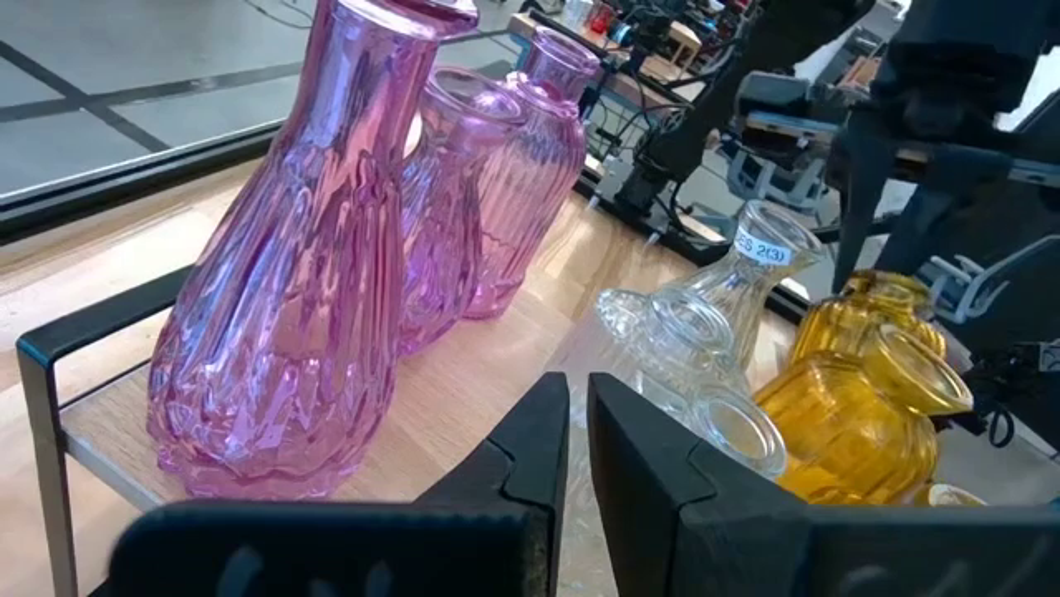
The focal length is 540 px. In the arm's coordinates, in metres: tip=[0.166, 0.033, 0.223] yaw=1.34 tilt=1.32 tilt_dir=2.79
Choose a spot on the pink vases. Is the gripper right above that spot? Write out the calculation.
Pink vases: at (332, 264)
Going straight down, the gripper lands: below the image
Error right in the image ≈ -0.058 m
Error up in the image ≈ 0.031 m
Image right, in the arm's axes = (cos(yaw), sin(yaw)) = (cos(1.34), sin(1.34)) = (0.229, 0.973)
Image up, in the arm's axes = (-sin(yaw), cos(yaw)) = (-0.973, 0.229)
Move = error right × image right + error up × image up = -0.058 × (0.229, 0.973) + 0.031 × (-0.973, 0.229) = (-0.043, -0.049) m
Goal = tip + move = (0.166, 0.033) + (-0.043, -0.049) = (0.123, -0.016) m
Distance to move = √((-0.043)² + (-0.049)²) = 0.065 m
Lined up (within 0.02 m)? 0.065 ≥ 0.02, so no
